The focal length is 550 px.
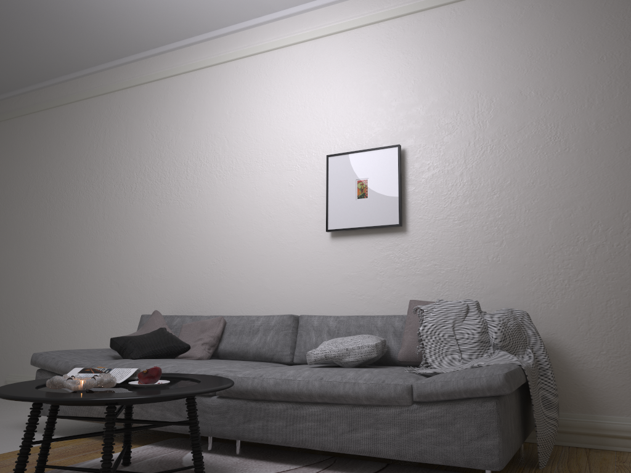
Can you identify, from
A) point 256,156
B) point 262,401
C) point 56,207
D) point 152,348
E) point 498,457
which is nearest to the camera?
point 498,457

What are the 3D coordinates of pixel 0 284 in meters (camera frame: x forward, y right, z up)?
(5.71, -3.52, -0.50)

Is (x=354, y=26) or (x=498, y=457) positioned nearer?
(x=498, y=457)

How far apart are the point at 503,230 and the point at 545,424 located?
1.21m

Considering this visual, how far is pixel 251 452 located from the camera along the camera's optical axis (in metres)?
2.90

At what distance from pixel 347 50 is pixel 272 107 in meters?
0.75

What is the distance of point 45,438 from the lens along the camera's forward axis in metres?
2.37

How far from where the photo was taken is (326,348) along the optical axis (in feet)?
9.81

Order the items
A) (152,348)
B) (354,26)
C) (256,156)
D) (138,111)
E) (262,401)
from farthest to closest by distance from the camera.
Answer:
(138,111) → (256,156) → (354,26) → (152,348) → (262,401)

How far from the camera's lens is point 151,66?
5.13 m

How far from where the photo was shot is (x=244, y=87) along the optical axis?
458cm

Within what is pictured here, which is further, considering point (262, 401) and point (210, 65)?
point (210, 65)

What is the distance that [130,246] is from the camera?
4.93 meters

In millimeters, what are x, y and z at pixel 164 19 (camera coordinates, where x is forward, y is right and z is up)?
(4573, -1451, 1825)

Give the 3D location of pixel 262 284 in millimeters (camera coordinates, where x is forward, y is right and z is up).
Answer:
(4225, -581, -370)

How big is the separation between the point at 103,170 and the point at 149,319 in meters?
1.88

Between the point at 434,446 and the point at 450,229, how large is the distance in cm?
163

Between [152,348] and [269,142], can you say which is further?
[269,142]

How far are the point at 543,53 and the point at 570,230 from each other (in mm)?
1161

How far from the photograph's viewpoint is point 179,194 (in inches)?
187

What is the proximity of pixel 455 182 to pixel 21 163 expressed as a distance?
4.72 metres

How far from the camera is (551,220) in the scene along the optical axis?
333 centimetres

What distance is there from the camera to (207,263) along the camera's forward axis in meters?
4.50
